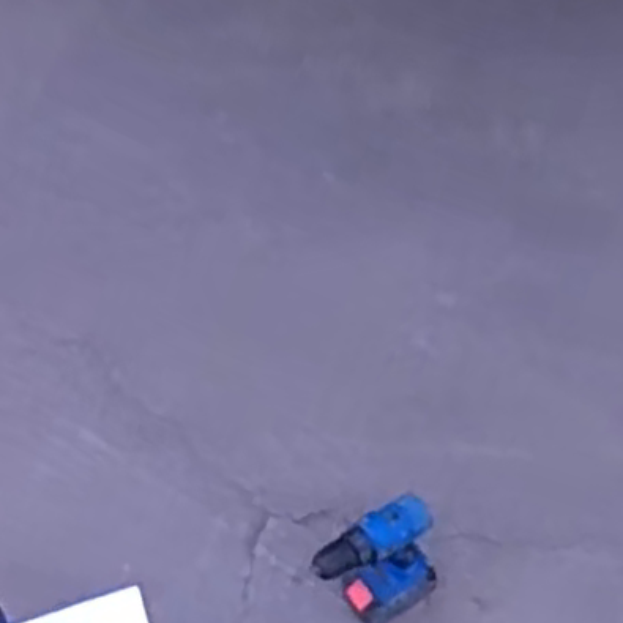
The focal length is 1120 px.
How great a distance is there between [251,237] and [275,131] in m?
0.265

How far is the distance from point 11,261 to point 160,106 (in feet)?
1.401

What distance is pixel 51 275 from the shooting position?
1.965m

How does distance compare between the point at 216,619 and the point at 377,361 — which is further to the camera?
the point at 377,361

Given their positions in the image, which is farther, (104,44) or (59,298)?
(104,44)

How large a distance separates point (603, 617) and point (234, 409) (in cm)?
66.1

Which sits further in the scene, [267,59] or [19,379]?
[267,59]

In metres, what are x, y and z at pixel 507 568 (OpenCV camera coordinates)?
(0.284, 0.373, 1.596)

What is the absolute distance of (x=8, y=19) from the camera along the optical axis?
2.250 m

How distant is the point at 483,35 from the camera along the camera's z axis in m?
2.436

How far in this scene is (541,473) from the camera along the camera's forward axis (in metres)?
1.739

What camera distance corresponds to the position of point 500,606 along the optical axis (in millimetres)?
1550

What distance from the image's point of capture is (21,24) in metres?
2.251

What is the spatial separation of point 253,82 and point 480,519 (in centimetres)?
102.4

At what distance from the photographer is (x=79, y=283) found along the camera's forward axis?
6.408 feet

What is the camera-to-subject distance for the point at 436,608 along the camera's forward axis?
1544 millimetres

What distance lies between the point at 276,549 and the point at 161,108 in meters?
0.951

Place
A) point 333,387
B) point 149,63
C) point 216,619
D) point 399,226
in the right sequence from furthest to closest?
1. point 149,63
2. point 399,226
3. point 333,387
4. point 216,619

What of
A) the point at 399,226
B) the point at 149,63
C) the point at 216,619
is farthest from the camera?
the point at 149,63

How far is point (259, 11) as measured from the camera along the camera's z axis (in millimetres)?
2387

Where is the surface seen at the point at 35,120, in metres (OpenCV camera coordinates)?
(-0.508, -0.350, 2.128)

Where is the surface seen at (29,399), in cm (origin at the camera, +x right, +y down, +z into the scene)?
(-45.2, 14.3, 182.0)

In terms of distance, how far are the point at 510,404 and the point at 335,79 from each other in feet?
2.697
